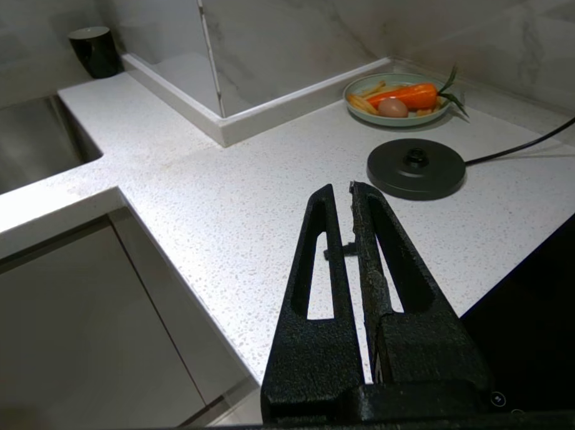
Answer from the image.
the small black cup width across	4 inches
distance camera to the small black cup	35 inches
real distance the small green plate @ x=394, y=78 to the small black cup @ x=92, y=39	27 inches
